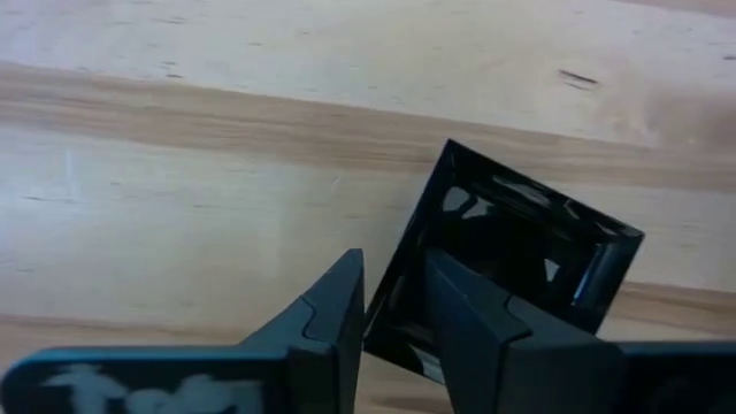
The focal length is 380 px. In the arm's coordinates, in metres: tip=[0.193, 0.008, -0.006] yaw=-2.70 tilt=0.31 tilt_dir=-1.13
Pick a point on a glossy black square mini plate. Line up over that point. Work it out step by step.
Glossy black square mini plate: at (533, 239)
Where the gripper would land: (403, 267)
Gap right in the picture ≈ 0.035 m
Gap up in the picture ≈ 0.009 m
Picture right, in the arm's axes = (cos(yaw), sin(yaw)) = (cos(-2.70), sin(-2.70)) = (-0.904, -0.427)
Picture up, in the arm's axes = (-sin(yaw), cos(yaw)) = (0.427, -0.904)
Move = gap right × picture right + gap up × picture up = 0.035 × (-0.904, -0.427) + 0.009 × (0.427, -0.904) = (-0.028, -0.023) m
Goal = tip + move = (0.193, 0.008) + (-0.028, -0.023) = (0.165, -0.015) m
Length of the move = √((-0.028)² + (-0.023)²) = 0.036 m
Already lined up (within 0.02 m)? 0.036 ≥ 0.02, so no
